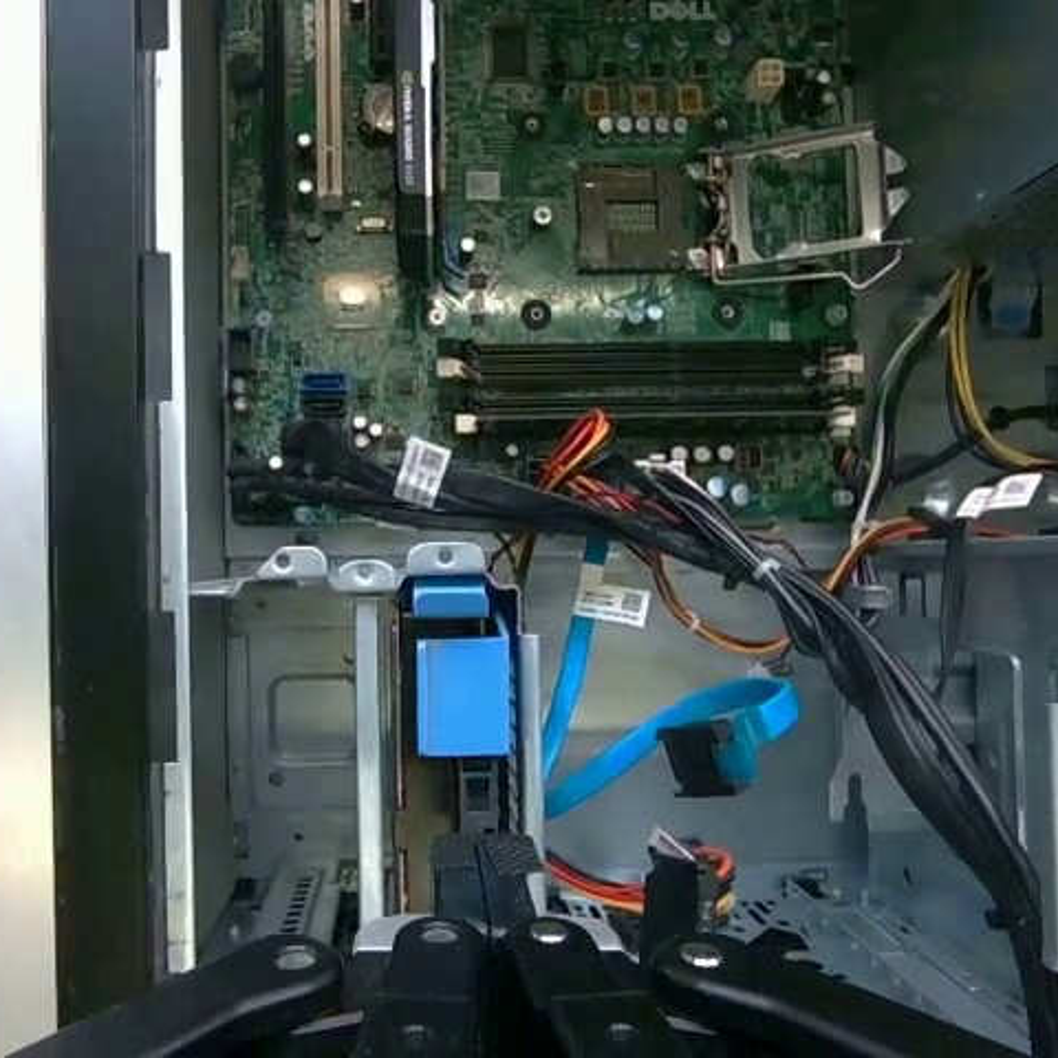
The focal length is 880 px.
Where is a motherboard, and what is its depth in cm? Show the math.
Location: (488, 241)
Edges: (228, 261), (829, 261)
Size in the image = 829 − 228 = 601 px
Real size ≈ 22.9 cm
Depth = focal length × real size / size in the image = 880 × 22.9 / 601 = 33.5 cm
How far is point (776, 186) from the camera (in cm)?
34.0
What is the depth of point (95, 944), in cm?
17.7
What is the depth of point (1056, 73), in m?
0.243
